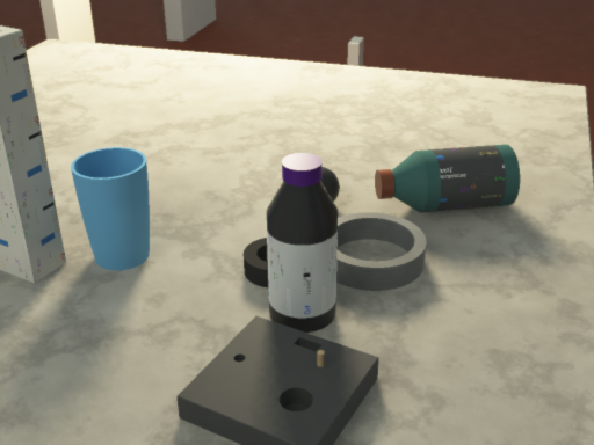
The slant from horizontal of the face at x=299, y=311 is 90°.
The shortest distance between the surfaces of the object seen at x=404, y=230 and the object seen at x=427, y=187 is 31 millimeters.
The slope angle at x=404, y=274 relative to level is 90°.
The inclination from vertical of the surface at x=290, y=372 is 90°.
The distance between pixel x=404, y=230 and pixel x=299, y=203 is 179 millimeters.
